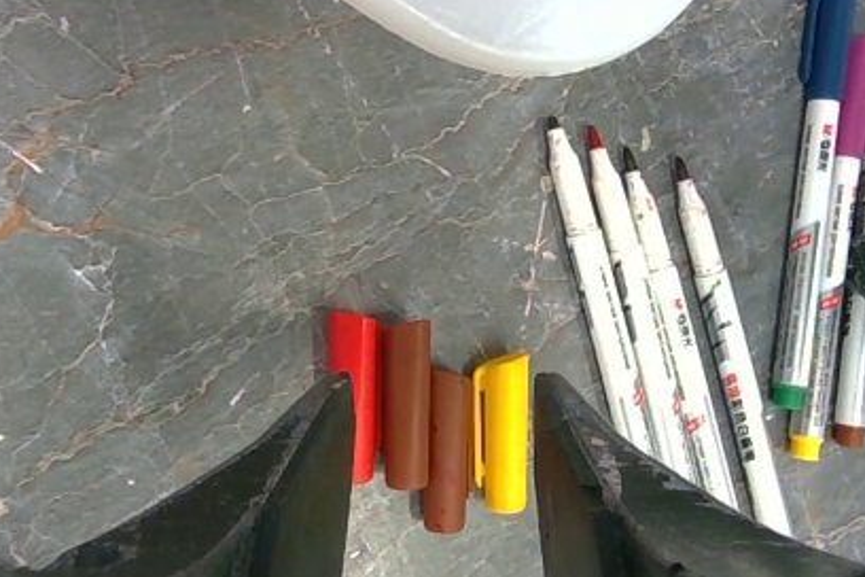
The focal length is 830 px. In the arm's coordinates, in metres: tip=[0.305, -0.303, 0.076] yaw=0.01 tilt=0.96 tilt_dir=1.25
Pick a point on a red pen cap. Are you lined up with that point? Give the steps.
Red pen cap: pixel (352, 334)
Going straight down, the gripper lands at: (346, 366)
Offset right in the image: about 0.001 m
Offset up in the image: about 0.007 m
Image right, in the arm's axes = (cos(yaw), sin(yaw)) = (cos(0.01), sin(0.01)) = (1.000, 0.010)
Image up, in the arm's axes = (-sin(yaw), cos(yaw)) = (-0.010, 1.000)
Move = offset right * image right + offset up * image up = 0.001 * (1.000, 0.010) + 0.007 * (-0.010, 1.000) = (0.001, 0.007) m
Target = tip + move = (0.305, -0.303) + (0.001, 0.007) = (0.306, -0.296) m
Length of the move = sqrt(0.001^2 + 0.007^2) = 0.007 m
Lined up (within 0.02 m)? 0.007 < 0.02, so yes
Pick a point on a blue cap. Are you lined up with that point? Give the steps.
Blue cap: pixel (830, 20)
Going straight down, the gripper lands at: (346, 366)
Offset right in the image: about 0.160 m
Offset up in the image: about 0.103 m
Image right, in the arm's axes = (cos(yaw), sin(yaw)) = (cos(0.01), sin(0.01)) = (1.000, 0.010)
Image up, in the arm's axes = (-sin(yaw), cos(yaw)) = (-0.010, 1.000)
Move = offset right * image right + offset up * image up = 0.160 * (1.000, 0.010) + 0.103 * (-0.010, 1.000) = (0.159, 0.105) m
Target = tip + move = (0.305, -0.303) + (0.159, 0.105) = (0.464, -0.198) m
Length of the move = sqrt(0.159^2 + 0.105^2) = 0.191 m
Lined up (within 0.02 m)? 0.191 >= 0.02, so no
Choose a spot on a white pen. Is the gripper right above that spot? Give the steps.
White pen: pixel (734, 370)
Going straight down, the gripper lands at: (346, 366)
Offset right in the image: about 0.127 m
Offset up in the image: about -0.007 m
Image right, in the arm's axes = (cos(yaw), sin(yaw)) = (cos(0.01), sin(0.01)) = (1.000, 0.010)
Image up, in the arm's axes = (-sin(yaw), cos(yaw)) = (-0.010, 1.000)
Move = offset right * image right + offset up * image up = 0.127 * (1.000, 0.010) + (-0.007) * (-0.010, 1.000) = (0.127, -0.006) m
Target = tip + move = (0.305, -0.303) + (0.127, -0.006) = (0.432, -0.309) m
Length of the move = sqrt(0.127^2 + (-0.006)^2) = 0.127 m
Lined up (within 0.02 m)? 0.127 >= 0.02, so no
